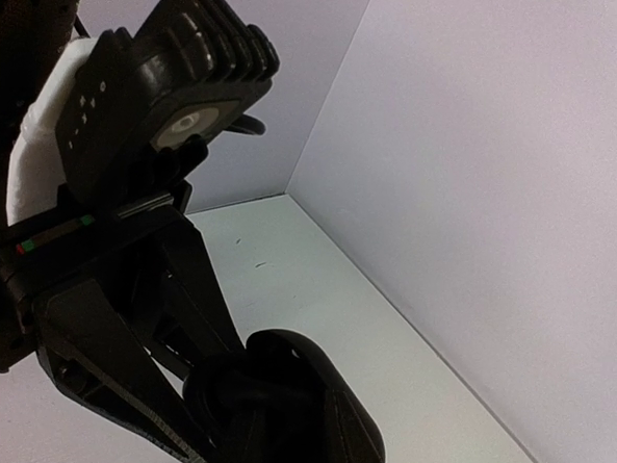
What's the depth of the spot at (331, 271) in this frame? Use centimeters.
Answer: 68 centimetres
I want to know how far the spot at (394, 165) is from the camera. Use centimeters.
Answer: 62 centimetres
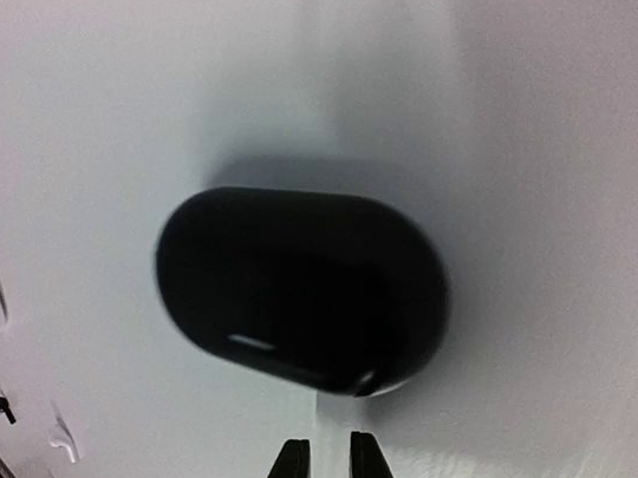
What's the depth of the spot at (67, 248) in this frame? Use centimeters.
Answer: 15 centimetres
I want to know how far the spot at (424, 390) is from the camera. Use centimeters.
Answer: 9 centimetres
